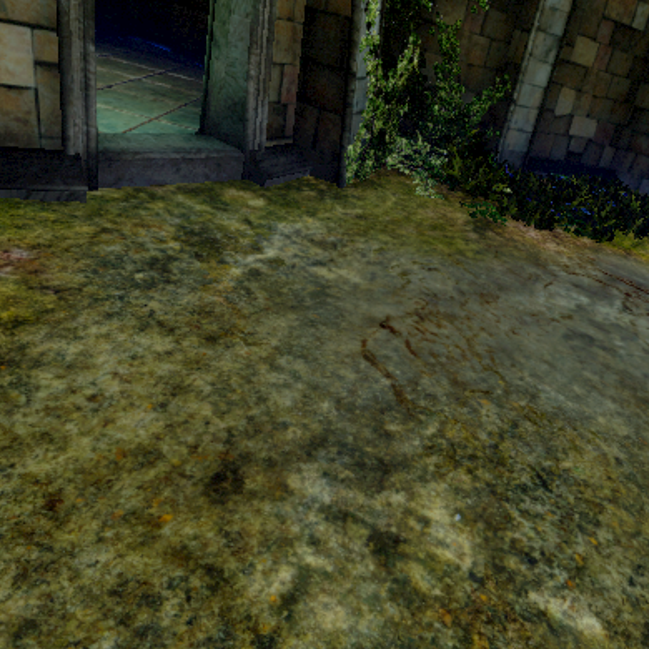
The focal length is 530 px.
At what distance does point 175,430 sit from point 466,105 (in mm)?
7557

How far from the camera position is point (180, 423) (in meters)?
2.73

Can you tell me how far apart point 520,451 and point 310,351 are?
1.40 m

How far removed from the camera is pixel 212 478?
2.48 metres

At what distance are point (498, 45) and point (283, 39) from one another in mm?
4346

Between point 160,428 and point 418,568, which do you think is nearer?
point 418,568

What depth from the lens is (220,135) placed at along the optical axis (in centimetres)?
627

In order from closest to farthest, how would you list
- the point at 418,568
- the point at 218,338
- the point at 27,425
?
the point at 418,568 → the point at 27,425 → the point at 218,338

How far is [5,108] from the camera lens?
461 cm

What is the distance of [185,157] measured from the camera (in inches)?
223

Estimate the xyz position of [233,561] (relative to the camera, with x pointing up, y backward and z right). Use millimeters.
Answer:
(-894, -2167, -326)

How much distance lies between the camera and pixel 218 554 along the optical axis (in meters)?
2.18

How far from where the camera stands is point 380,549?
7.52ft

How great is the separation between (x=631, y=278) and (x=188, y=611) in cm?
562

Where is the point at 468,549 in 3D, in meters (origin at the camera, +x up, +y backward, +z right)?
(-0.99, -2.35, 0.65)

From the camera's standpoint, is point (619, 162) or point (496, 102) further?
point (619, 162)

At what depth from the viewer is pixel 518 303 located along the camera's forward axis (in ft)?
14.9

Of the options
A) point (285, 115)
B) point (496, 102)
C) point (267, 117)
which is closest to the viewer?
point (267, 117)

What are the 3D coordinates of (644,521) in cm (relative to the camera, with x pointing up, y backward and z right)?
(-102, -263, 167)

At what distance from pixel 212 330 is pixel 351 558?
5.59 feet

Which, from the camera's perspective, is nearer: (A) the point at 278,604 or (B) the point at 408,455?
(A) the point at 278,604

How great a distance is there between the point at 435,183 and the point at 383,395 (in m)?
4.56

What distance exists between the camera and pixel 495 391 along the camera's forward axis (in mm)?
3370
